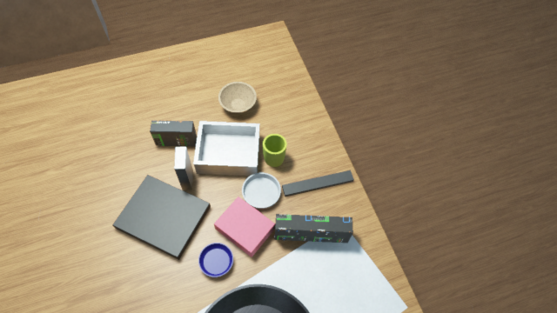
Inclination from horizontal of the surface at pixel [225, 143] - 0 deg
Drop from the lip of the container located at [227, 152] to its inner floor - 3.8cm
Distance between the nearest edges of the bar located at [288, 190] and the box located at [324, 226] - 6.4cm
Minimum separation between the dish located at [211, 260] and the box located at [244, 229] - 1.5cm
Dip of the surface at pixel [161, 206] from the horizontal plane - 0 deg
